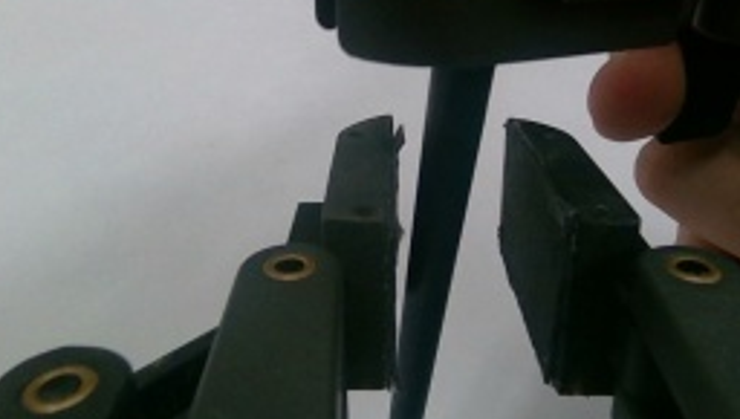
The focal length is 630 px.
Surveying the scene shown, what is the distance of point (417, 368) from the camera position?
0.338 ft

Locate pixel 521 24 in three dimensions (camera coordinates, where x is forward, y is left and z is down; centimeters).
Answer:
(7.2, -1.8, -2.2)

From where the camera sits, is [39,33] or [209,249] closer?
[209,249]

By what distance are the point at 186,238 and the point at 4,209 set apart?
6.0cm

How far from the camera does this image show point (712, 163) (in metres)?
0.124

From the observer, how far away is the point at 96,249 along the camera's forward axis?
0.212 meters

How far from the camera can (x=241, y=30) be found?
1.063 feet

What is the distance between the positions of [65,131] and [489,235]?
174 millimetres

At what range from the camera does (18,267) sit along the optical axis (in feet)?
0.658

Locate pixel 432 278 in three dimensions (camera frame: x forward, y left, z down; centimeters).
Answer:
(9.2, -0.9, 1.0)

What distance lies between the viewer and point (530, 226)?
0.093 metres

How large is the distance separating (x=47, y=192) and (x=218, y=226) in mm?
60

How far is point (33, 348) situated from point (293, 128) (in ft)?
0.446

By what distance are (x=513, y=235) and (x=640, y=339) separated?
3.2 cm

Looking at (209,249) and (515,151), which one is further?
(209,249)

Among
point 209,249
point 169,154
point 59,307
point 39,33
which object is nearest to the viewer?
point 59,307

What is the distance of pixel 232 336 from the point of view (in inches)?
2.50

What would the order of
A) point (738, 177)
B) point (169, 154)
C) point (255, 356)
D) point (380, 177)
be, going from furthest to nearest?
1. point (169, 154)
2. point (738, 177)
3. point (380, 177)
4. point (255, 356)

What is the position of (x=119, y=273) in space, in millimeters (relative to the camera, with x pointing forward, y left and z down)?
(207, 81, 20)

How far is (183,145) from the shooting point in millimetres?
255

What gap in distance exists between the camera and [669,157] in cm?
13.1

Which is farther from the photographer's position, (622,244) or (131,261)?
(131,261)
